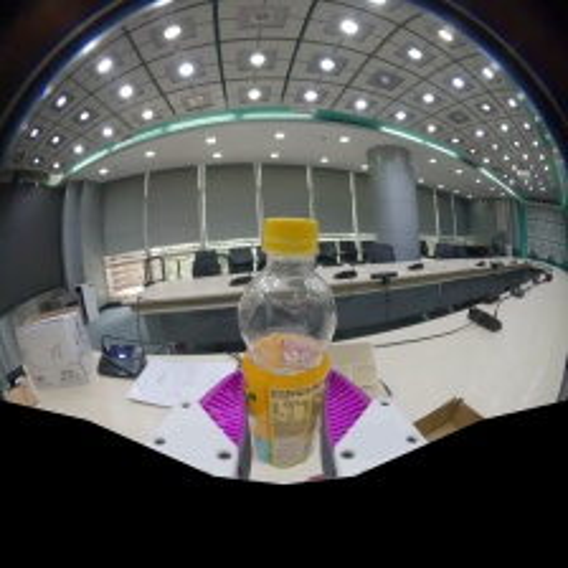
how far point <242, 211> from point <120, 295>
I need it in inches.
146.0 in.

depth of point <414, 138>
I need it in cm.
307.8 cm.

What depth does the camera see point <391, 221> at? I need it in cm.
387.5 cm.

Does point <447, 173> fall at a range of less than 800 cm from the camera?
Yes.

